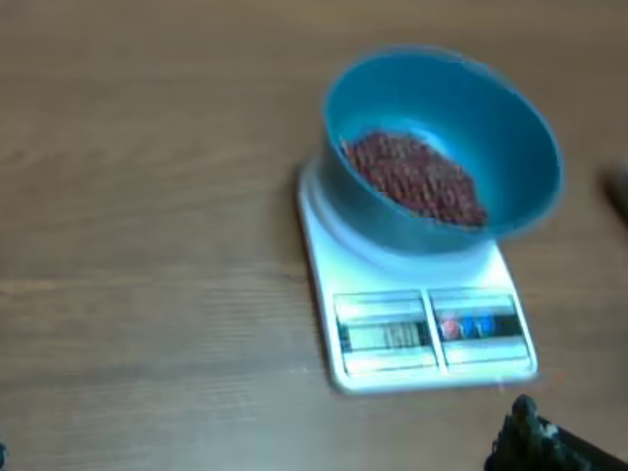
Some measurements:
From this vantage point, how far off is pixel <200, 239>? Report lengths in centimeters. about 39.5 cm
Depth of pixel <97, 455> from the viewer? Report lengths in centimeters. about 29.5 cm
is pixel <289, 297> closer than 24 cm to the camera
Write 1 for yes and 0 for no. 0
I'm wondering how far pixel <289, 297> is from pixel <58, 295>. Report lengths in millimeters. about 163 mm
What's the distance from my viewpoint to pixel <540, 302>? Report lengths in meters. about 0.442 m
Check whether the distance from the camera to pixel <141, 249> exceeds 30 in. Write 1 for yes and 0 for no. 0
